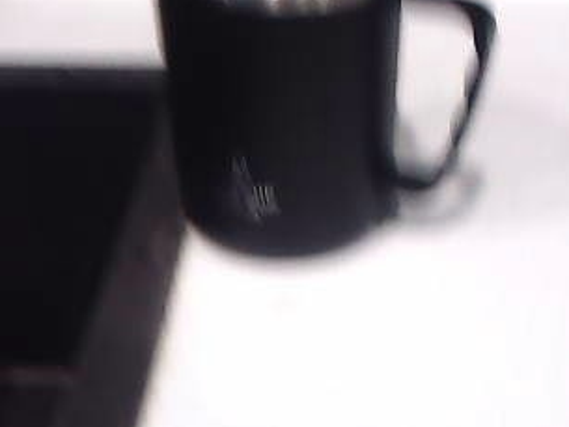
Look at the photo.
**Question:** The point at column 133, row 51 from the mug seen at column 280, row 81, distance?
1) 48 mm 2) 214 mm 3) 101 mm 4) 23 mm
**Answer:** 2) 214 mm

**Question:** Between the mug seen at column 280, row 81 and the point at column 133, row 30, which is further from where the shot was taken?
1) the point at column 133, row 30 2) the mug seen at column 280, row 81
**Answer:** 1) the point at column 133, row 30

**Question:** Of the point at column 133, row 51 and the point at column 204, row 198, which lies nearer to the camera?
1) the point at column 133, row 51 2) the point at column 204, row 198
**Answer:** 2) the point at column 204, row 198

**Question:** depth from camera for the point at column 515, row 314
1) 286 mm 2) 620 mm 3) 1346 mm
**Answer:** 1) 286 mm

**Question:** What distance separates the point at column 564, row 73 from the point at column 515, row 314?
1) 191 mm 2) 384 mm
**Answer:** 1) 191 mm

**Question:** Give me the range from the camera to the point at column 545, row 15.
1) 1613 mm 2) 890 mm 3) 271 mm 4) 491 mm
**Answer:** 4) 491 mm

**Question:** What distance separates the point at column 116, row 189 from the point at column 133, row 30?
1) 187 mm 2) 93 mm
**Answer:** 2) 93 mm

